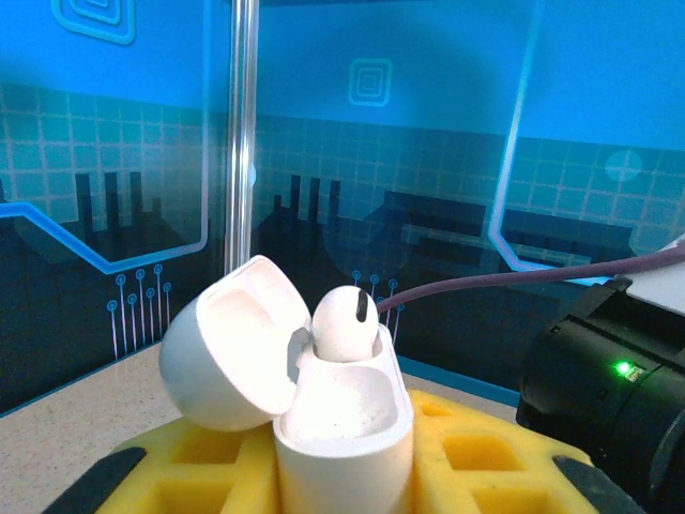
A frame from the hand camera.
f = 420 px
Which would the camera see as farther away: the white charging case at column 343, row 422 or the blue wall panels at column 130, row 161?

My answer is the blue wall panels.

Compute the depth of the spot at pixel column 427, row 86 in camera coordinates. Measure in mm.

The spot at pixel column 427, row 86 sits about 666 mm away.

Distance of the spot at pixel column 528, row 256 from the lens in mm?

I'd estimate 652 mm.

